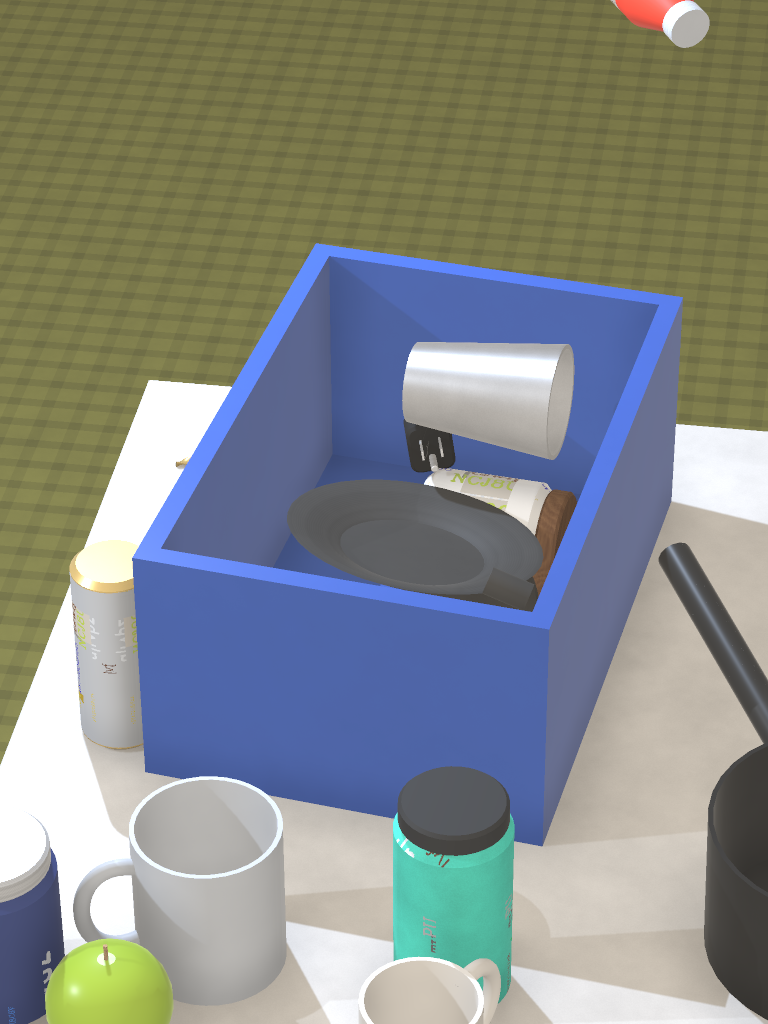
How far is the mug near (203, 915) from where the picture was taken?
1.89m
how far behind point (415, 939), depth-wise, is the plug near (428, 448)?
0.32m
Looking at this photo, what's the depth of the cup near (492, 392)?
2.15m
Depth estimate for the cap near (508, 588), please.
2.05m
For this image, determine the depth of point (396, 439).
2.36m
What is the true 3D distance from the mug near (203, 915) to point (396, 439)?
0.56m
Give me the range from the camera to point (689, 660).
2.20m
